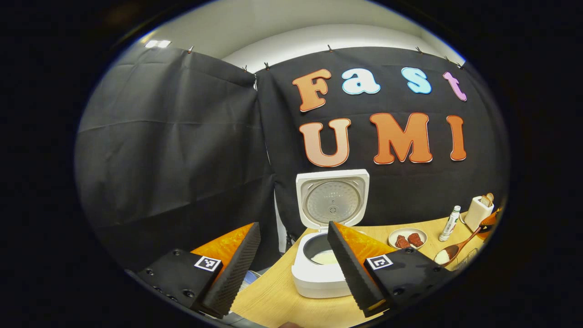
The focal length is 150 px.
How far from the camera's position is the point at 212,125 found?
2.157 ft

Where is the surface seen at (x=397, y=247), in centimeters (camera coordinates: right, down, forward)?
(45.0, 38.8, 39.9)

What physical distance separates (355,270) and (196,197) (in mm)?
671

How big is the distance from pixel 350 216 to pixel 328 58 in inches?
43.06

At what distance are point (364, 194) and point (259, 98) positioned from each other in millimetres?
1084

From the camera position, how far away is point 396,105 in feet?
1.89

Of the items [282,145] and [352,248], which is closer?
[352,248]

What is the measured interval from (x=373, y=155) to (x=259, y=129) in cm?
78.9

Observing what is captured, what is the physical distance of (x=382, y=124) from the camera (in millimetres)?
633

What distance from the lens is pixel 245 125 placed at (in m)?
0.89

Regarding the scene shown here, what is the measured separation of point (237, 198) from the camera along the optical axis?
770 mm

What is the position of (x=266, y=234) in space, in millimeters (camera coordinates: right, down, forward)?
(-191, 586, 992)

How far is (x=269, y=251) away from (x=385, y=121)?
4.430 feet

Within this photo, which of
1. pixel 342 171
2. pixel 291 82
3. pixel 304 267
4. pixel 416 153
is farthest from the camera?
pixel 291 82

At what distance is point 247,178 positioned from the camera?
86.2 centimetres

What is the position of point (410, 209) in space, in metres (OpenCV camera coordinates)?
(0.700, 0.285, 0.613)

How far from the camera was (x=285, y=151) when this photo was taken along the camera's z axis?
1.02 metres

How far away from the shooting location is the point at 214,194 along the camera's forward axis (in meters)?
0.63

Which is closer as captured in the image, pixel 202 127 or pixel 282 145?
pixel 202 127

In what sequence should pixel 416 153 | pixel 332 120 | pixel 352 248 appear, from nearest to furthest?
1. pixel 352 248
2. pixel 416 153
3. pixel 332 120

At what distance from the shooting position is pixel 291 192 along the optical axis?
1.06 metres

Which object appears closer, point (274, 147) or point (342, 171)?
point (342, 171)

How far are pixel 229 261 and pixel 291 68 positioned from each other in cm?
123.7
